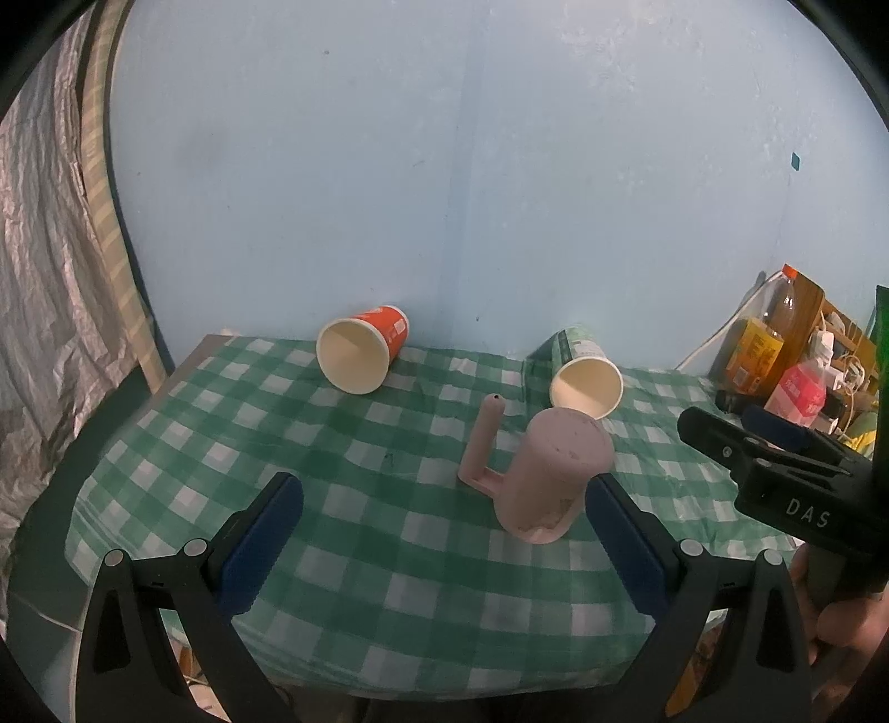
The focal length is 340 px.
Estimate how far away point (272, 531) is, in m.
0.080
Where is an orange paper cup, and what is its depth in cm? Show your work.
Location: (356, 350)
Edge pixels: (355, 315), (377, 388)
Span in the image = sqrt((377 - 355)**2 + (388 - 315)**2) = 76 px
True span ~ 8.3 cm
Distance from the camera = focal length * true span / span in the image = 340 * 8.3 / 76 = 37.1 cm
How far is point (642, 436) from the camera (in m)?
0.372
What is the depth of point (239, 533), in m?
0.068
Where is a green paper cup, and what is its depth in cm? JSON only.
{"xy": [588, 382], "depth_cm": 41.0}
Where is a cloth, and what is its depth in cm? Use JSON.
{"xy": [399, 588], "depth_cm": 21.2}
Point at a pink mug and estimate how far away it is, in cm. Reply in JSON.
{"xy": [566, 447], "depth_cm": 21.6}
